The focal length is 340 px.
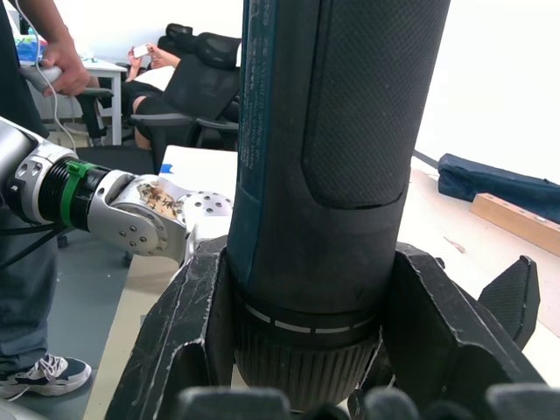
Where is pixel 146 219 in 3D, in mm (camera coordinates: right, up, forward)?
(-104, -4, 261)

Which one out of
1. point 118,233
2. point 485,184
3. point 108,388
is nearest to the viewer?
point 108,388

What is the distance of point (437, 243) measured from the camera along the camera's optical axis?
1.540 ft

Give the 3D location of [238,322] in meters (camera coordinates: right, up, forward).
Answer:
(-0.010, -0.025, 0.080)

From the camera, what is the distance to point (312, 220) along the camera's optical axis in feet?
0.206

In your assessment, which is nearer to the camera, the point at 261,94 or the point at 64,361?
the point at 261,94

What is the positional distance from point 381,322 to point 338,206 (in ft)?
0.120

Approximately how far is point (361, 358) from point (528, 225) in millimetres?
571

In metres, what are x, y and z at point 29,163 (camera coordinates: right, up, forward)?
(-0.199, 0.040, 0.265)

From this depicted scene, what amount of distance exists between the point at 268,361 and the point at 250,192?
0.130ft

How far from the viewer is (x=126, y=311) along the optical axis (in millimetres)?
278

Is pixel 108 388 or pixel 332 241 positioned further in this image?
pixel 108 388

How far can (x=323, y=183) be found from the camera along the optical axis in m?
0.061

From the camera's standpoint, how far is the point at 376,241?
0.068 m

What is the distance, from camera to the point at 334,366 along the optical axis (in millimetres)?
78

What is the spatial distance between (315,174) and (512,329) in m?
0.144

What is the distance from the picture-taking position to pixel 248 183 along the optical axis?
2.62 inches

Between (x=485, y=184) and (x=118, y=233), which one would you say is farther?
(x=485, y=184)

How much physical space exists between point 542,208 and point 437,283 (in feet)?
2.326

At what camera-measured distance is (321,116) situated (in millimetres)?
58

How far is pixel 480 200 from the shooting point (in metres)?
0.594

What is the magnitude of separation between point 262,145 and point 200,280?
2.9 cm

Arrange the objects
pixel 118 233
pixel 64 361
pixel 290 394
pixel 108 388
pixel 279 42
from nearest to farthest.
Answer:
pixel 279 42 < pixel 290 394 < pixel 108 388 < pixel 118 233 < pixel 64 361
